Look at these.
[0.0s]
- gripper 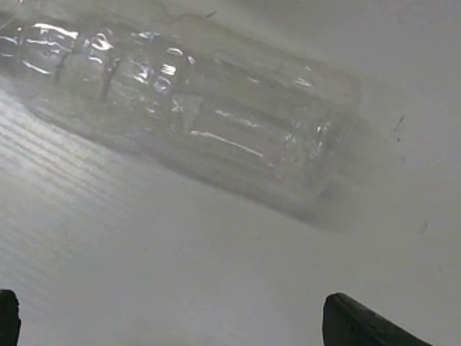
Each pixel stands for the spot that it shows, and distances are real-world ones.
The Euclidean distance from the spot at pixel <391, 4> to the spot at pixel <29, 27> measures one hundred ninety-two millimetres.
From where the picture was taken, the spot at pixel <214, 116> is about two hundred ninety-four millimetres away.
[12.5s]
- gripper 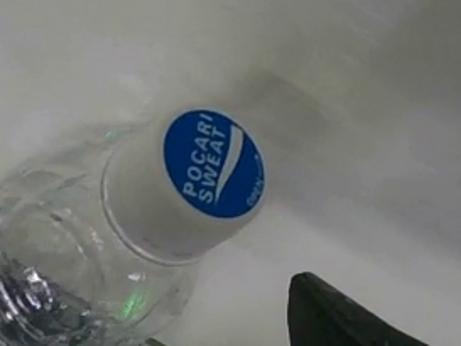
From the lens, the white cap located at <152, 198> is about one hundred thirty-five millimetres away.
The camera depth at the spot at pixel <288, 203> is one hundred ninety-three millimetres.
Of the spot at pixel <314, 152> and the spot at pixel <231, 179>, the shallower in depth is the spot at pixel <231, 179>.
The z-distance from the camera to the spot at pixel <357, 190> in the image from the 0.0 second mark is two hundred ninety-six millimetres.
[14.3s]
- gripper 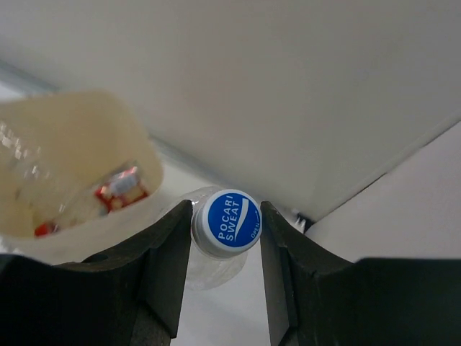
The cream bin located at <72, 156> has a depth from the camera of four hundred eighty-two millimetres.
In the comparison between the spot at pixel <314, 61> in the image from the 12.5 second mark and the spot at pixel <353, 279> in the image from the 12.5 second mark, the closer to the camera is the spot at pixel <314, 61> in the image from the 12.5 second mark.
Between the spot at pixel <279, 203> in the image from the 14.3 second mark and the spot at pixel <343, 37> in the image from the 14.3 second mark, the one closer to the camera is the spot at pixel <343, 37> in the image from the 14.3 second mark.
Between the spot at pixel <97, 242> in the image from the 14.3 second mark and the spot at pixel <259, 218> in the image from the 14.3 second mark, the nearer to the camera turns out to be the spot at pixel <259, 218> in the image from the 14.3 second mark.
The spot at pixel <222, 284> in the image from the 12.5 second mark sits two hundred forty-four millimetres from the camera.
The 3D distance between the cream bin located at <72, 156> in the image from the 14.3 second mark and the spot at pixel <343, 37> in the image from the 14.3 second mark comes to four hundred seventy-five millimetres.
